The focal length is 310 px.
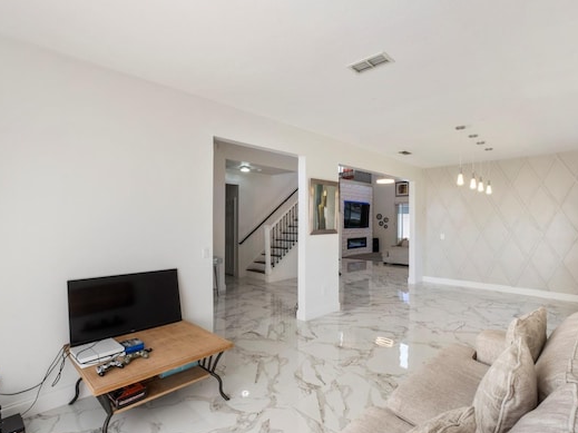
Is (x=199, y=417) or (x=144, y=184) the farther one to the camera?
(x=144, y=184)

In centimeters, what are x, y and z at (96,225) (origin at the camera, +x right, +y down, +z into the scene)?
(-158, 7, 269)

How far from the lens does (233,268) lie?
8.32m

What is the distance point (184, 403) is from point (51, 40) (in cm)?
292

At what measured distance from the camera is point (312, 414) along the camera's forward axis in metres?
2.38

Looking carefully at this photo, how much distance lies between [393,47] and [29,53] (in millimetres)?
2697

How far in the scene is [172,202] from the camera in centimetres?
310

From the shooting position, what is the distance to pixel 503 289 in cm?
618

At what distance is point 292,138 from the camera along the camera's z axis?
4.21 metres

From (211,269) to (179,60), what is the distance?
1992 millimetres

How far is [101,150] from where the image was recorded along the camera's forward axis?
271 cm

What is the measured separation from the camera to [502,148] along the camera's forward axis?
519 centimetres

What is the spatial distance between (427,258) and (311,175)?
14.3 ft

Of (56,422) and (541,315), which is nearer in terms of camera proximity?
(541,315)

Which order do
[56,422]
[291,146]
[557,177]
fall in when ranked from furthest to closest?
[557,177], [291,146], [56,422]

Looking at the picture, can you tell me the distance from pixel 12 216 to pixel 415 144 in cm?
502

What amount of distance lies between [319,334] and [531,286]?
472 cm

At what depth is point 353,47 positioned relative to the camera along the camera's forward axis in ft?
7.46

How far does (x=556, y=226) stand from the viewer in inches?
219

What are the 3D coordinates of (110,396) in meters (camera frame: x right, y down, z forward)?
(-1.20, 1.22, 2.23)

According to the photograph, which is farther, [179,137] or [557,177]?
[557,177]

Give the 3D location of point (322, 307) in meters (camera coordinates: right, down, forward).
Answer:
(0.52, 1.37, 4.75)

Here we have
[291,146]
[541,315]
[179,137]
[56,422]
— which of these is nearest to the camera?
[541,315]
